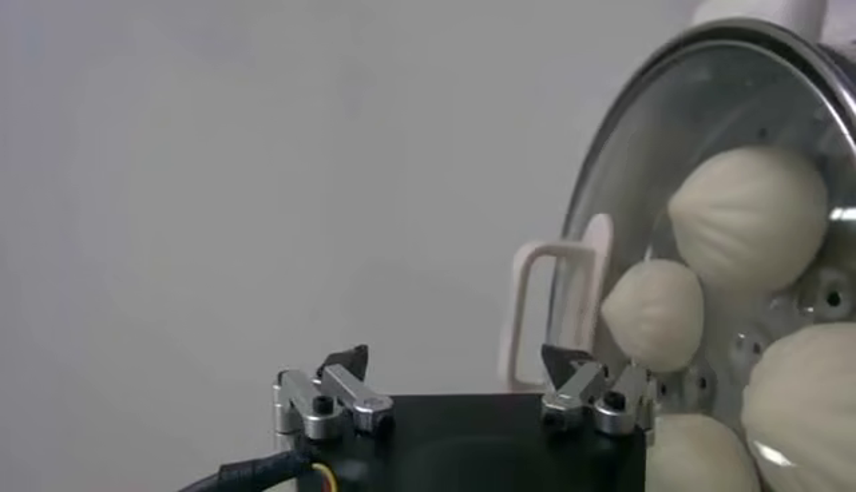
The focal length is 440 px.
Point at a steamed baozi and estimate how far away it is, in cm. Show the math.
Pixel: (749, 217)
Edges: (707, 159), (797, 277)
Apparent size = √((797 - 707)² + (277 - 159)²) = 148 px
Real size ≈ 7.1 cm
Depth = focal length · real size / apparent size = 440 · 7.1 / 148 = 21.1 cm
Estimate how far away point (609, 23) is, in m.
0.538
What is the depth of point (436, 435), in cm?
14.9
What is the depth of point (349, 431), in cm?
15.5
